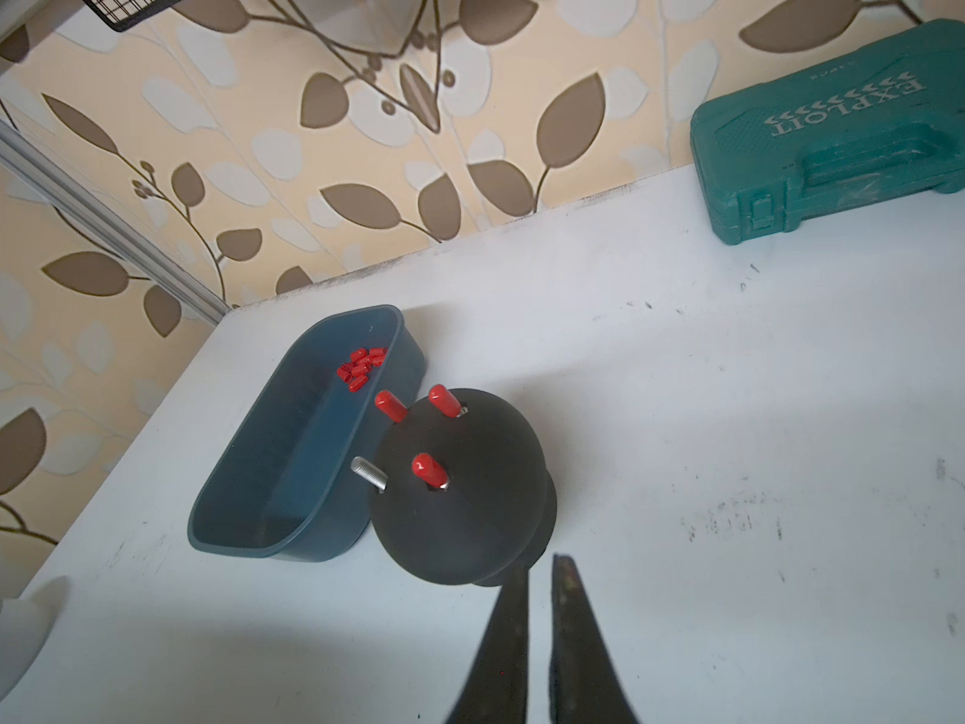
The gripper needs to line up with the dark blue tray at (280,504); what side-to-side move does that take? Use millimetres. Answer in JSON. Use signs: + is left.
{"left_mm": 272}

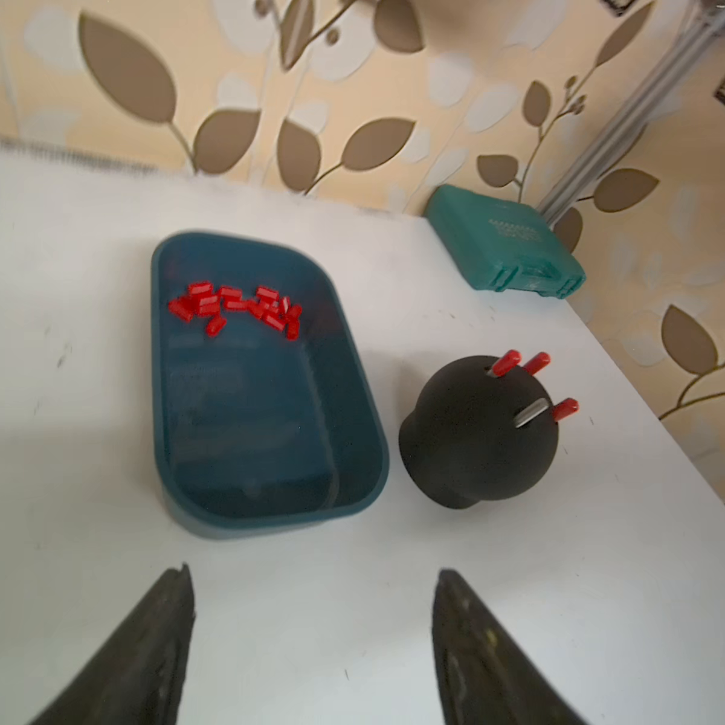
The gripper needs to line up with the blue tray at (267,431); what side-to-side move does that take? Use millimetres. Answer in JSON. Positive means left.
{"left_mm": 39}

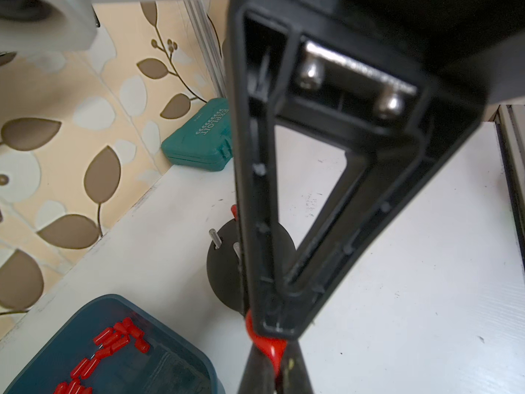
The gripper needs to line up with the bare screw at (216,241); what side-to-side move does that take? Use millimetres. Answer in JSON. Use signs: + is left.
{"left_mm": 71}

